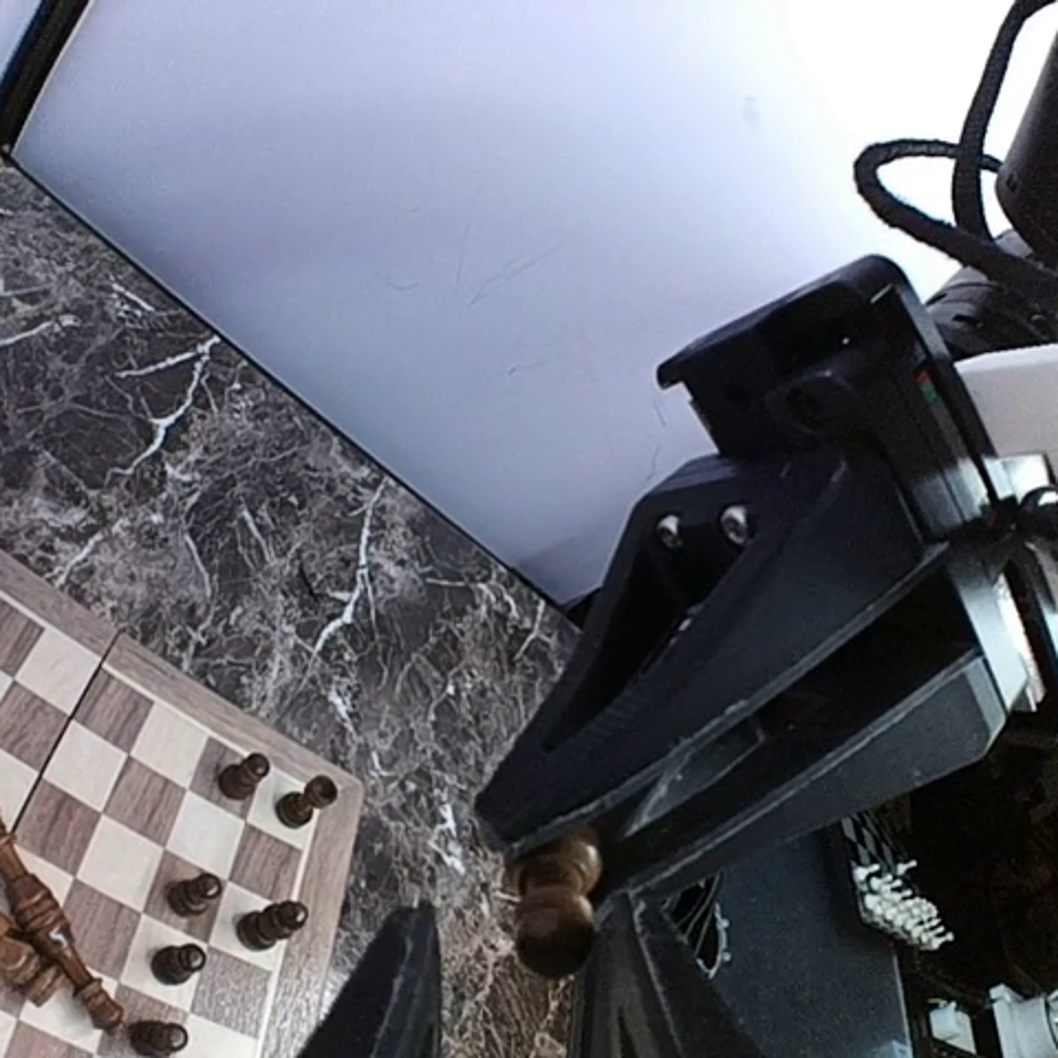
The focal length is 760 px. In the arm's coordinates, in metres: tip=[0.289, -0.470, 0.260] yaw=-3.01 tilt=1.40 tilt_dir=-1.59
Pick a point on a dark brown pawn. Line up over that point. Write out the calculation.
Dark brown pawn: pixel (294, 810)
Spot straight below the gripper: (517, 938)
Gap right in the image: about 0.047 m, ignoring height (the point only appears left of the landing spot because of the viewpoint)
Gap up in the image: about 0.134 m
Image right, in the arm's axes = (cos(yaw), sin(yaw)) = (cos(-3.01), sin(-3.01)) = (-0.991, -0.131)
Image up, in the arm's axes = (-sin(yaw), cos(yaw)) = (0.131, -0.991)
Move = gap right * image right + gap up * image up = 0.047 * (-0.991, -0.131) + 0.134 * (0.131, -0.991) = (-0.029, -0.139) m
Goal = tip + move = (0.289, -0.470) + (-0.029, -0.139) = (0.260, -0.609) m
Length of the move = sqrt((-0.029)^2 + (-0.139)^2) = 0.142 m
Lined up to begin with (within 0.02 m)? 0.142 >= 0.02, so no
